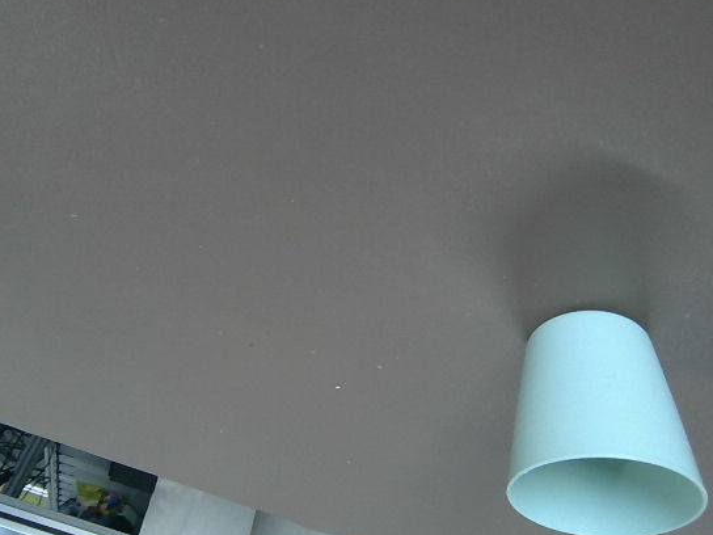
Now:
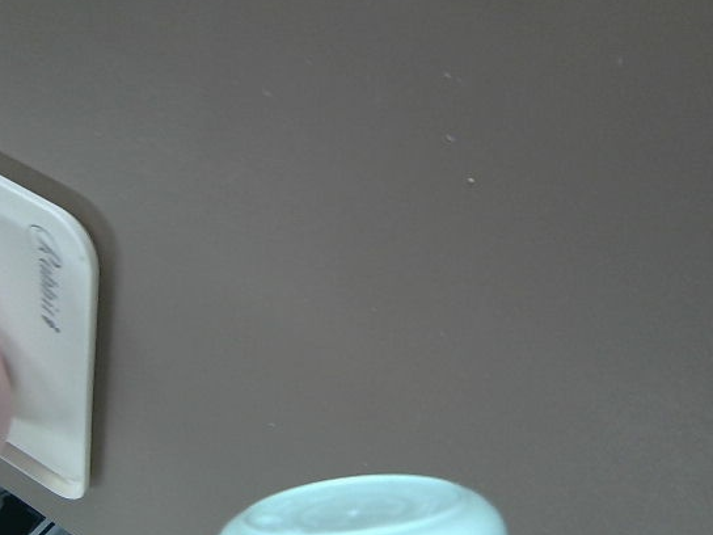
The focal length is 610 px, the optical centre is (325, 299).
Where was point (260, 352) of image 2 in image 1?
[19, 117]
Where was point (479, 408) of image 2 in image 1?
[320, 149]
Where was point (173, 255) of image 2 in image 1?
out of view
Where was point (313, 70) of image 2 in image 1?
out of view
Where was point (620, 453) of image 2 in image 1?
[494, 179]
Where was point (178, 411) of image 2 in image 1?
out of view
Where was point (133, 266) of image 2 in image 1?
out of view
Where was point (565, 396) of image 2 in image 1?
[425, 113]
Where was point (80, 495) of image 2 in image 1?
out of view
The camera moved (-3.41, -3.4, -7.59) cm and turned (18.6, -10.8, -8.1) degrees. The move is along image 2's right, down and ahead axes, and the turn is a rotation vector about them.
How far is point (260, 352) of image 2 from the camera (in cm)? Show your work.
Match in image 1: (19, 117)
Lens distortion: small
Without the rotation = (19, 117) rotated by (-18.6, 10.8, 8.1) degrees = (175, 296)
Parallax in x = 175 - 260 = -85 px
Pixels from centre = 175 - 325 = -150 px
Depth = (focal length * move right - pixels from centre * move ahead) / parallax = (610 * (-3.41) - (-150) * (-7.59)) / (-85) = (-2080.1 - 1138.5) / (-85) = -3218.6 / (-85) = 37.9 cm
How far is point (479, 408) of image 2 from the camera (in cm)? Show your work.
Match in image 1: (320, 149)
Lens distortion: small
Without the rotation = (320, 149) rotated by (-18.6, 10.8, 8.1) degrees = (443, 358)
Parallax in y = 358 - 408 = -50 px
Pixels from centre = 358 - 299 = 59 px
Depth = (focal length * move down - pixels from centre * move ahead) / parallax = (610 * (-3.4) - 59 * (-7.59)) / (-50) = (-2074 - (-447.81)) / (-50) = -1626.19 / (-50) = 32.5 cm
